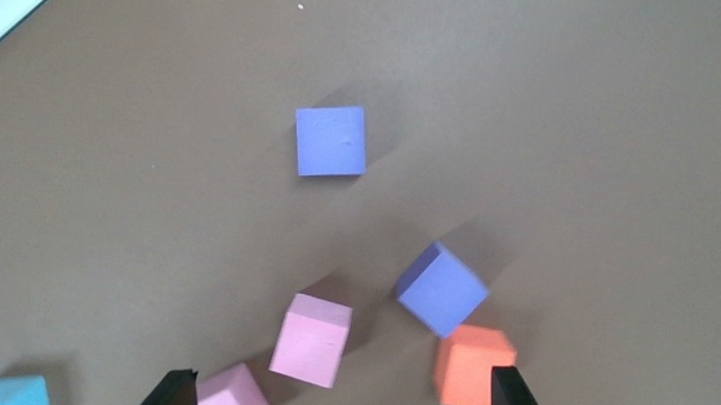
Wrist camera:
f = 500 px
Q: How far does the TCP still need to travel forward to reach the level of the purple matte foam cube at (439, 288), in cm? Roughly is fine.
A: around 29cm
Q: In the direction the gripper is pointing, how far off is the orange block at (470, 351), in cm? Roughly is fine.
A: around 29cm
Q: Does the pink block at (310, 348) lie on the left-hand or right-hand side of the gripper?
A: left
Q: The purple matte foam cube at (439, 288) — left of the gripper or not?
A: no
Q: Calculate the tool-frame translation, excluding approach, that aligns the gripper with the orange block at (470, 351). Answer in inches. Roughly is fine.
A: 4in right / 5in down
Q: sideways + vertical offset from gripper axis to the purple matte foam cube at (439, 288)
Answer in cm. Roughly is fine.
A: 7cm right / 6cm down
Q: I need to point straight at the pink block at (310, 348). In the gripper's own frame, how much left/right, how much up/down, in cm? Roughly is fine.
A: 5cm left / 12cm down
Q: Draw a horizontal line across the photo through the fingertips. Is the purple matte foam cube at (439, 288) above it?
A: yes
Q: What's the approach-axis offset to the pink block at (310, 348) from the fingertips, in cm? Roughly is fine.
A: around 29cm
